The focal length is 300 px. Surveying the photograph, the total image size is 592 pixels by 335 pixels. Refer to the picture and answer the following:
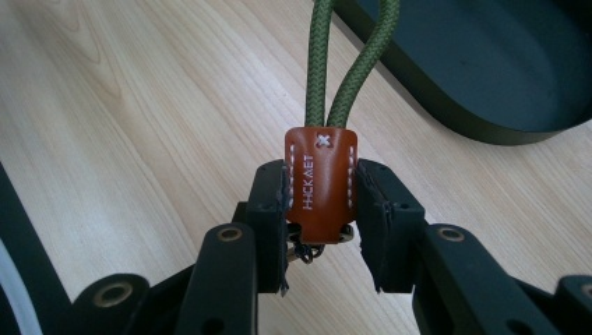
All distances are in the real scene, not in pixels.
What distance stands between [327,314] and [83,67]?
26.9cm

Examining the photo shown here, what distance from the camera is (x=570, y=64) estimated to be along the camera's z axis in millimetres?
234

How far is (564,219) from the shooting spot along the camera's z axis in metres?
0.21

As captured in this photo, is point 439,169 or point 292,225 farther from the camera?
point 439,169

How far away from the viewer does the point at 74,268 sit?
0.683 feet

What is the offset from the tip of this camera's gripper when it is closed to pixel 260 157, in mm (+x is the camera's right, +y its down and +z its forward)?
(-35, -14, 112)

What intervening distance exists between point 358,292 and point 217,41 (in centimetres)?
22.1

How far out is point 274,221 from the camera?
76 millimetres

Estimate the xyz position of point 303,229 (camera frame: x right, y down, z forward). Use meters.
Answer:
(0.003, 0.020, 0.097)

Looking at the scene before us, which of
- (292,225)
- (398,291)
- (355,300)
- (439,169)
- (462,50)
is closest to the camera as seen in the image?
(398,291)

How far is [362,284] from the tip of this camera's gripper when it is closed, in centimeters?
11.8

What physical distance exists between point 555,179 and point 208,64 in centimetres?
27.2

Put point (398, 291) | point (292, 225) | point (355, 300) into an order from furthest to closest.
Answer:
point (355, 300), point (292, 225), point (398, 291)

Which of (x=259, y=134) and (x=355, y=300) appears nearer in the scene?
(x=355, y=300)

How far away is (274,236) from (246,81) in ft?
0.61

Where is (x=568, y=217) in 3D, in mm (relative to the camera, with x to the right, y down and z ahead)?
(188, 34, 207)

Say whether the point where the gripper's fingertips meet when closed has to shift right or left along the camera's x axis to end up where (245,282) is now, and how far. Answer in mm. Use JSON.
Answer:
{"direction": "left", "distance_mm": 18}

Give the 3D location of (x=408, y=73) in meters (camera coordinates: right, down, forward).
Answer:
(0.083, -0.069, 0.221)

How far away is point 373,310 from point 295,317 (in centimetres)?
5.1

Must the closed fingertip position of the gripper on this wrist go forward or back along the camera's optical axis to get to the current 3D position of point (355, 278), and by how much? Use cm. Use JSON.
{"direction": "forward", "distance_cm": 8.9}

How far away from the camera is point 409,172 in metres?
0.22

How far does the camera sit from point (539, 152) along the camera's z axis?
21.9 centimetres

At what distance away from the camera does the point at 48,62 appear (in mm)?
250

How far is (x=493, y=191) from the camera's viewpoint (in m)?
0.21

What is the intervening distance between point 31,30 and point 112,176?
0.517 ft

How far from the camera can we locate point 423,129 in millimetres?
226
